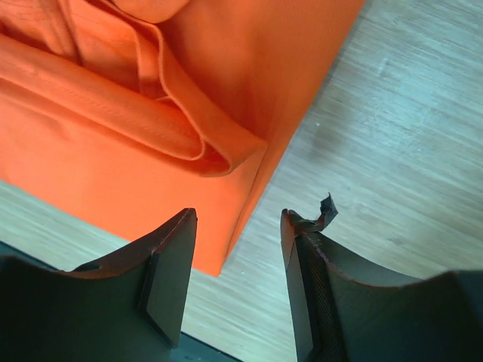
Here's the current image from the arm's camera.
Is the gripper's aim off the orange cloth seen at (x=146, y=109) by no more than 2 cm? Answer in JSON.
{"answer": false}
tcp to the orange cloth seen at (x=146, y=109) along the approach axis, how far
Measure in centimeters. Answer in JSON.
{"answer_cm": 4.3}
